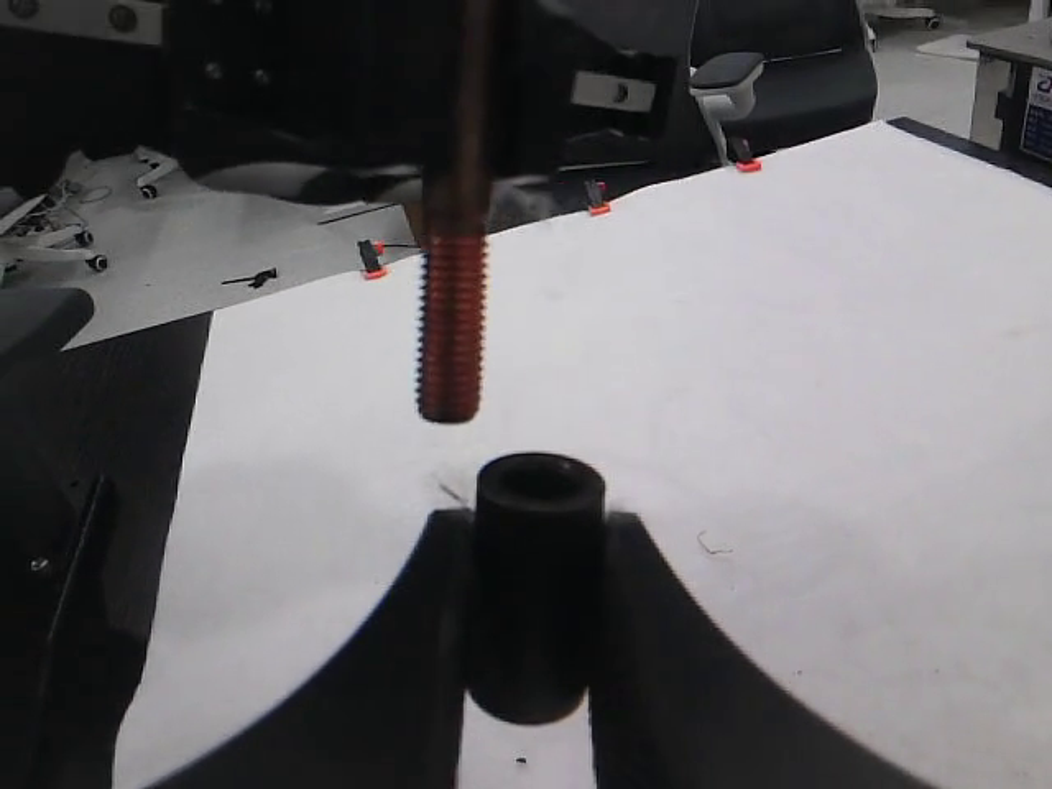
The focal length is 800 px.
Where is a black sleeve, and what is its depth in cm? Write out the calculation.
Position in the image: (541, 582)
Opposite edges: (527, 724), (546, 454)
Apparent size = √((546 − 527)² + (724 − 454)²) = 271 px
Physical size ≈ 3.4 cm
Distance from the camera = focal length × physical size ÷ apparent size = 800 × 3.4 ÷ 271 = 10.0 cm
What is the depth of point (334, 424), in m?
0.478
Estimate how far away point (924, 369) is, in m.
0.419
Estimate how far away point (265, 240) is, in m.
2.837
